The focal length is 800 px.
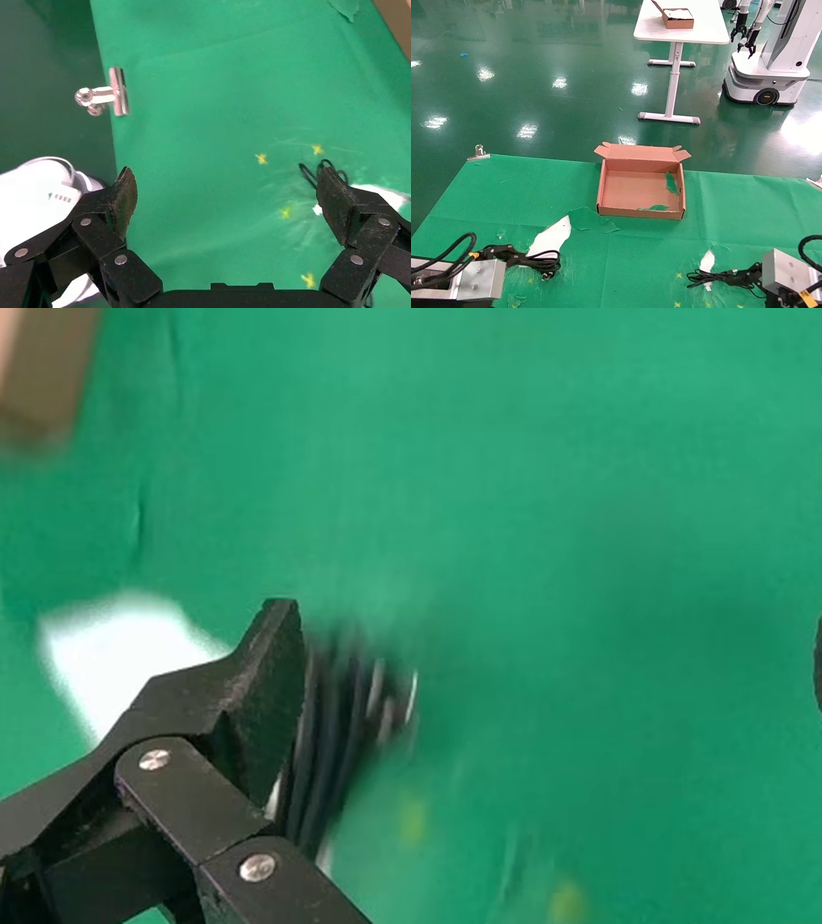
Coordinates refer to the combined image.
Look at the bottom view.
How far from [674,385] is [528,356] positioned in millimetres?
64

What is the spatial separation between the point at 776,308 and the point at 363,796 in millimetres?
262

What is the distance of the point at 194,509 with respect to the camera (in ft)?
1.228

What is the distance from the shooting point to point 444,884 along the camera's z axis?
0.317 metres

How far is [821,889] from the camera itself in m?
0.275

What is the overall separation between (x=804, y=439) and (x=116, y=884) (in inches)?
11.34

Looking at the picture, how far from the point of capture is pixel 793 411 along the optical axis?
0.978 feet

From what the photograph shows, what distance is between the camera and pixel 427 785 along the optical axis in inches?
12.76

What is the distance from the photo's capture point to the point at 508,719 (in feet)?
1.044

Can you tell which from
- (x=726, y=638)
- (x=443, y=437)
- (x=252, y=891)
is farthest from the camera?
(x=443, y=437)

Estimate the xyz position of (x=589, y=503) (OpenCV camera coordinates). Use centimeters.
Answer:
(7.4, -4.6, 31.9)

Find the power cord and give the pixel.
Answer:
(348, 718)

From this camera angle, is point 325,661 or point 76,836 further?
point 325,661

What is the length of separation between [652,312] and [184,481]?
0.222m

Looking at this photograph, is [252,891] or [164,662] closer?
[252,891]

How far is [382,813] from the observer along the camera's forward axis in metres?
0.329

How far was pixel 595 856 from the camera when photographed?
30.2 cm

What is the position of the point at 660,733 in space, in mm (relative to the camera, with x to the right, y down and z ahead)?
(97, 46, 300)
